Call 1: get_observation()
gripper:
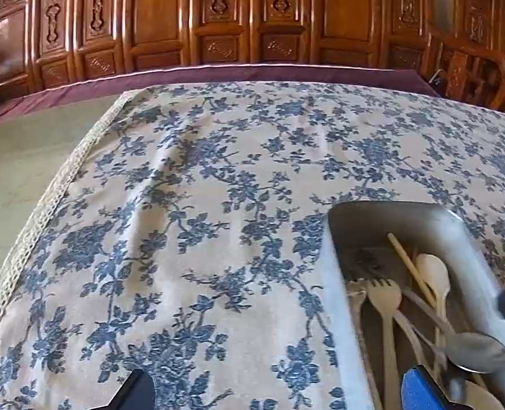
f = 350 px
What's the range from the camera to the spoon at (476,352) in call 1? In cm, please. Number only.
18
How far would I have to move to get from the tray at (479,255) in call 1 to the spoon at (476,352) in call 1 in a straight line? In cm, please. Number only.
8
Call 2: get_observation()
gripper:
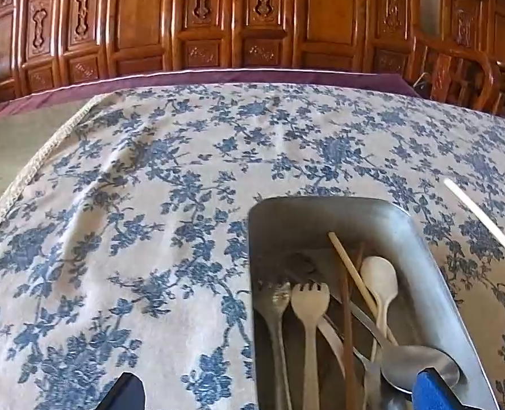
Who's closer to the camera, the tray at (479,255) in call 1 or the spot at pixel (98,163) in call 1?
tray at (479,255) in call 1
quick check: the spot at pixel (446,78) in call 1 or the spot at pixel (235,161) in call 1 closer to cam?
spot at pixel (235,161) in call 1
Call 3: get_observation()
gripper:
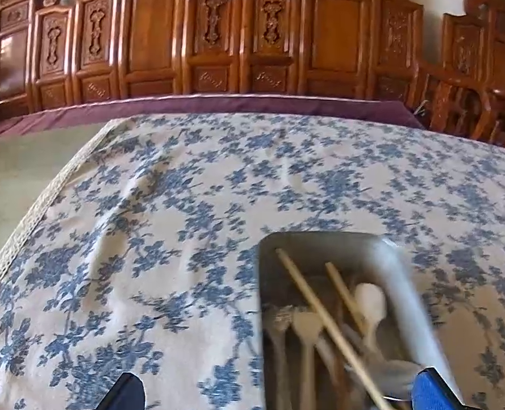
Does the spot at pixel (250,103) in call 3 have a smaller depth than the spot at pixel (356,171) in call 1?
No.
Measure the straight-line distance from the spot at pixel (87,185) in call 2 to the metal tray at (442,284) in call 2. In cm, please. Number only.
37
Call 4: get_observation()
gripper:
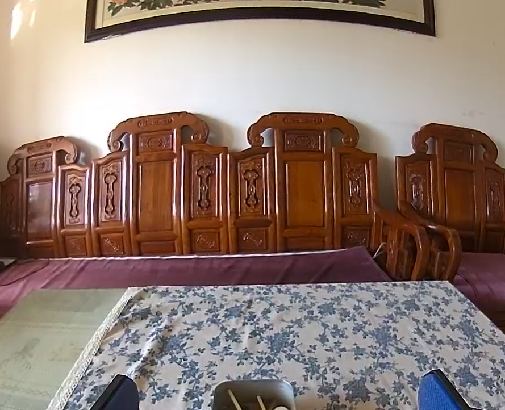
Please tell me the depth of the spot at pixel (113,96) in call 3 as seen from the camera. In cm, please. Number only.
133
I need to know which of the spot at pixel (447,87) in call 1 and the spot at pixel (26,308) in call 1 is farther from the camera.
spot at pixel (447,87) in call 1
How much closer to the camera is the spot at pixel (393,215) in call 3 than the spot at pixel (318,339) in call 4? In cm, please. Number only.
27
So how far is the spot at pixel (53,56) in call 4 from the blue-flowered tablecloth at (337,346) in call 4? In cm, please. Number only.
201
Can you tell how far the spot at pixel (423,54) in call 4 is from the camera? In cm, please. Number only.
155
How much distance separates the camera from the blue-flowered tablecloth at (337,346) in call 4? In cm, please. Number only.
66
